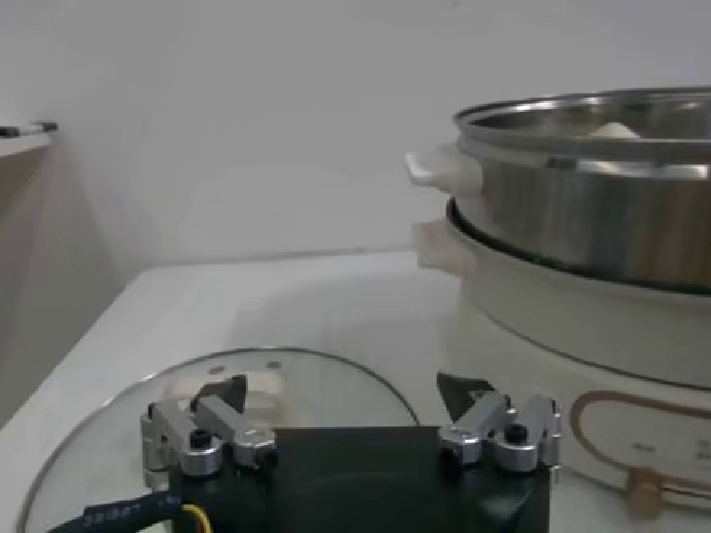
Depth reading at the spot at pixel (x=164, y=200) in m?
0.673 m
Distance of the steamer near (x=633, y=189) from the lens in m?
0.236 m
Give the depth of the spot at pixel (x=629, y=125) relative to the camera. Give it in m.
0.450 m
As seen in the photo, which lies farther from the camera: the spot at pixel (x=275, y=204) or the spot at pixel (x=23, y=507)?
the spot at pixel (x=275, y=204)
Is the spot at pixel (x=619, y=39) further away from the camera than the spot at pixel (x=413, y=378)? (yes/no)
yes
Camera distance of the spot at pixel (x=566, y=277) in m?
0.268 m
